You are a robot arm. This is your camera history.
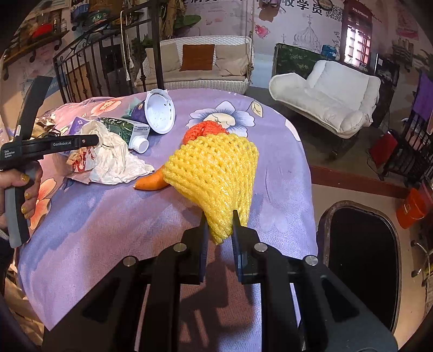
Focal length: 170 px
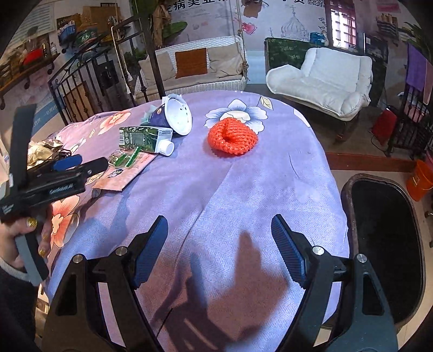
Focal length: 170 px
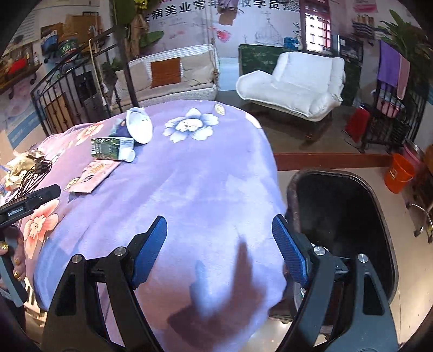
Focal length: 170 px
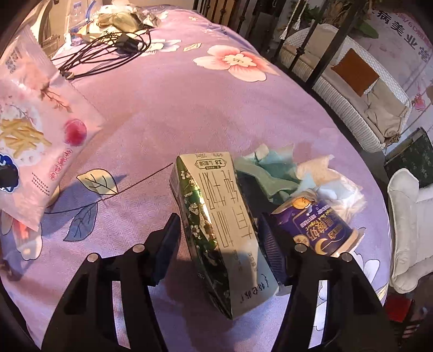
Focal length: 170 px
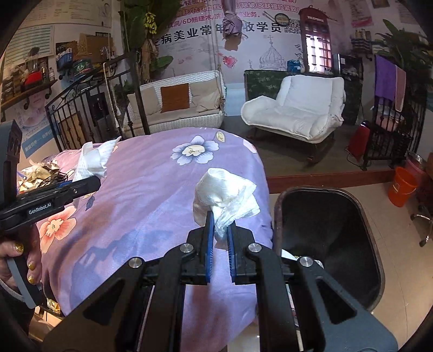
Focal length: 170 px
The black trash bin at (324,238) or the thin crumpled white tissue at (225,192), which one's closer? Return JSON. {"estimate": "thin crumpled white tissue"}
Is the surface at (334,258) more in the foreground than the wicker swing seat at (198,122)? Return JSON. {"estimate": true}
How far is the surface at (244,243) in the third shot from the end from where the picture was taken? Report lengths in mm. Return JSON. {"estimate_mm": 167}
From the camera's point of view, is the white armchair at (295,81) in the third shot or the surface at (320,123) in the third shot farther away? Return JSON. {"estimate": "white armchair at (295,81) in the third shot"}
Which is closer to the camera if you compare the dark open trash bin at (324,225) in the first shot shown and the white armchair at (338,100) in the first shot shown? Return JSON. {"estimate": "dark open trash bin"}
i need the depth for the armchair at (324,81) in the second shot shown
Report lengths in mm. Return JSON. {"estimate_mm": 1187}
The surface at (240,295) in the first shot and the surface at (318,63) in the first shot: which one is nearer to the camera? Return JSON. {"estimate": "surface at (240,295) in the first shot"}
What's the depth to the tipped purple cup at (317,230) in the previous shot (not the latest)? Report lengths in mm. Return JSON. {"estimate_mm": 100}
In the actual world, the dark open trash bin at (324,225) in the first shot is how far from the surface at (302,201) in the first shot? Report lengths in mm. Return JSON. {"estimate_mm": 68}
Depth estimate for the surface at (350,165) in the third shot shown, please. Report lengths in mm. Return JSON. {"estimate_mm": 1101}
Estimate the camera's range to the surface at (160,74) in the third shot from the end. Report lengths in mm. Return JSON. {"estimate_mm": 1556}
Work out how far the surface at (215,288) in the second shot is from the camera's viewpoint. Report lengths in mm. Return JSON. {"estimate_mm": 125}
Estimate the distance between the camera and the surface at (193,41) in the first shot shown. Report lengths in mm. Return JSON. {"estimate_mm": 1389}
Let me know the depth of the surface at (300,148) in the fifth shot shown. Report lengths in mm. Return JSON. {"estimate_mm": 1411}
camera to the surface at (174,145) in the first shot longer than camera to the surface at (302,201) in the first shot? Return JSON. {"estimate": true}
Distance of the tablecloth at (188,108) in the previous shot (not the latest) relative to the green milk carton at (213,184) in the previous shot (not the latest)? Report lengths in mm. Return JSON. {"estimate_mm": 141}
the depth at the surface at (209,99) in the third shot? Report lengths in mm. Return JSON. {"estimate_mm": 1329}
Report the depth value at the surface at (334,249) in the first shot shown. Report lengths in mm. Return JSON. {"estimate_mm": 175}
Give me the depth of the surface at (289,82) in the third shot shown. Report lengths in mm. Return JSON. {"estimate_mm": 1412}
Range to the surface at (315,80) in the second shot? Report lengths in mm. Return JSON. {"estimate_mm": 1138}
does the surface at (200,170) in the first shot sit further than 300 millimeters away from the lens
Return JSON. {"estimate": false}
